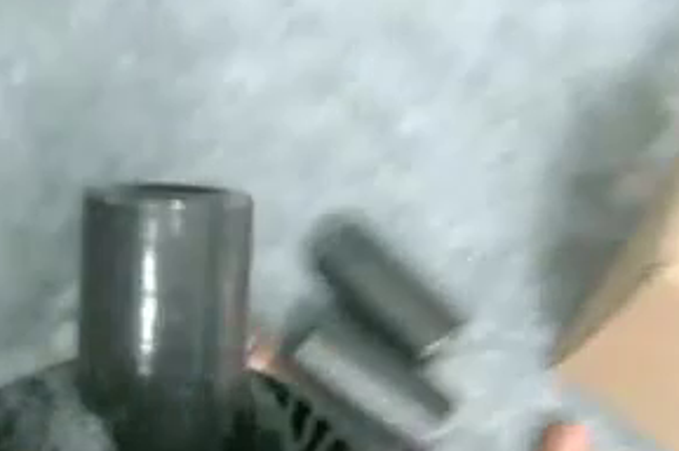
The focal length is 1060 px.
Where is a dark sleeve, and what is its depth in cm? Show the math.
Position in the image: (165, 325)
Endpoints: (78, 357), (244, 359)
Size in the image = sqrt((244 - 78)^2 + (359 - 357)^2) = 166 px
Actual size: about 1.8 cm
Depth = focal length * actual size / size in the image = 1060 * 1.8 / 166 = 11.5 cm
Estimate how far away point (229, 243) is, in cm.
11.6
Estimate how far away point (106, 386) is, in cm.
11.4
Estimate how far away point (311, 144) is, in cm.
26.8
